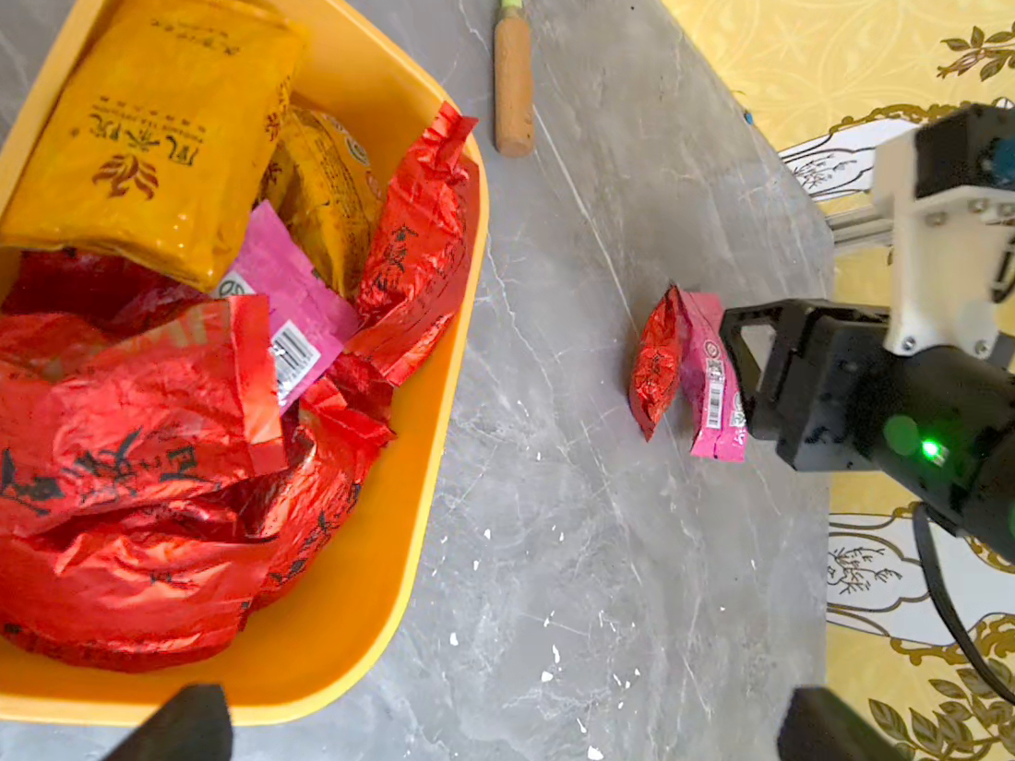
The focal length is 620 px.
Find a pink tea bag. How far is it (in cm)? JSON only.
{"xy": [722, 428], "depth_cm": 48.7}
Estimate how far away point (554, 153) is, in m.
0.43
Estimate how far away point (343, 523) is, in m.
0.27
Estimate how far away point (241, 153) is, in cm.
18.9
